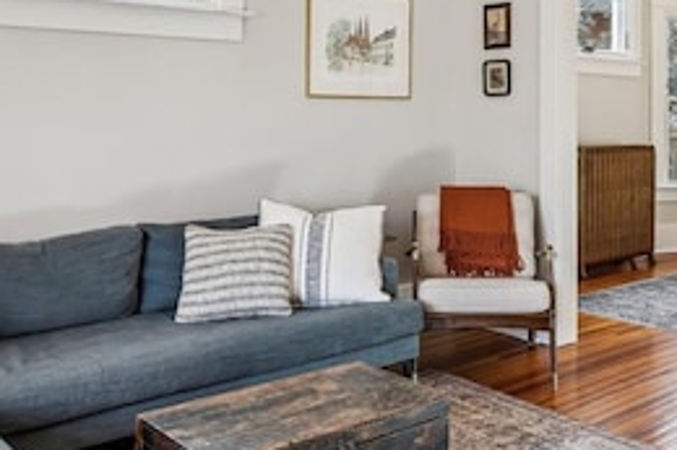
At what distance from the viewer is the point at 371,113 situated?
4465mm

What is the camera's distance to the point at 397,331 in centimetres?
357

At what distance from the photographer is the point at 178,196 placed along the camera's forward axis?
387 cm

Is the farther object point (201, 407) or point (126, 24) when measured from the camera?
point (126, 24)

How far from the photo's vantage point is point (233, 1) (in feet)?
12.7

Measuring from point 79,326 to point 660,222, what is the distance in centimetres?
511

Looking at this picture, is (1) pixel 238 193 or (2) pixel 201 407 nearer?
(2) pixel 201 407

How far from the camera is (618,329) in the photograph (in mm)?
4669

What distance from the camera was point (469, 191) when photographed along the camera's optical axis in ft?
13.9

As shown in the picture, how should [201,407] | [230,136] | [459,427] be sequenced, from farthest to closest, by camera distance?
1. [230,136]
2. [459,427]
3. [201,407]

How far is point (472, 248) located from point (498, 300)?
1.38ft

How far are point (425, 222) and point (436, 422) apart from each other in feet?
6.28

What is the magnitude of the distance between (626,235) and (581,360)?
2.36 meters

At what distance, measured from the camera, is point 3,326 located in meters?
3.19

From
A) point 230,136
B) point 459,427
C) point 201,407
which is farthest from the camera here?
point 230,136

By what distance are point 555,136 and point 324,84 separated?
51.2 inches

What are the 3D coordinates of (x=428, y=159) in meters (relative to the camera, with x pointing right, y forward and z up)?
(0.55, 4.75, 0.40)

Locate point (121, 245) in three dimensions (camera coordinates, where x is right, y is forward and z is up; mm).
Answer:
(-869, 3490, -62)

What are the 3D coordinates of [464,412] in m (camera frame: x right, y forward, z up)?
(0.55, 3.47, -0.77)

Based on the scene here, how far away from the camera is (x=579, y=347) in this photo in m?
4.36

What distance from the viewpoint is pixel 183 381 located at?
302 cm

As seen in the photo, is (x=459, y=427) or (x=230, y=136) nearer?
(x=459, y=427)

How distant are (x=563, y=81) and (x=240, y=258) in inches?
80.2
